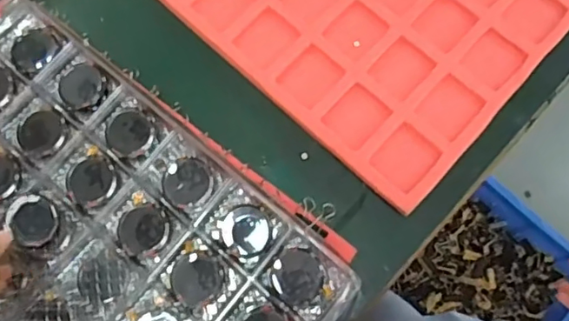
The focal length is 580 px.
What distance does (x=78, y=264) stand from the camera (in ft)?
1.74

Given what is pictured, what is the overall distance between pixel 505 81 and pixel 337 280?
1.047 ft

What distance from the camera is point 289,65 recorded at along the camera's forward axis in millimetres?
656

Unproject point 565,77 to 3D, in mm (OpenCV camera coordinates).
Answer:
(328, -98, 680)

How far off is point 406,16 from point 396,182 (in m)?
0.20

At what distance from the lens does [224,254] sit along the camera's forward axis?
1.748ft

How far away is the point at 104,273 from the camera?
1.746ft

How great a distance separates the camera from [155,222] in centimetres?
53.3

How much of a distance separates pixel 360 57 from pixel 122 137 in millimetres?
286

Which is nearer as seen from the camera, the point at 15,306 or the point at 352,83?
the point at 15,306

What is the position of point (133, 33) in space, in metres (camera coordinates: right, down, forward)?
(-0.183, -0.154, 0.684)

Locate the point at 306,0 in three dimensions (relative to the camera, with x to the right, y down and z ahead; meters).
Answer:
(0.026, -0.192, 0.678)

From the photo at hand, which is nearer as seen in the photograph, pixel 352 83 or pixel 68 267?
pixel 68 267

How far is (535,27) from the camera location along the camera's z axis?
0.67 metres

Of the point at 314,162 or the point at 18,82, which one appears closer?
the point at 18,82

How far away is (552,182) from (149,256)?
129.1 cm

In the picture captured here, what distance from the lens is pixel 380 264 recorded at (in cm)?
64.6

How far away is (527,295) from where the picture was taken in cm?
130.8

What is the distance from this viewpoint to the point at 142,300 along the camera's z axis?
0.53 meters

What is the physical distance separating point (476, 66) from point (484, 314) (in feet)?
2.54

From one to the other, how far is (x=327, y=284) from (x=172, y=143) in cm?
19.3
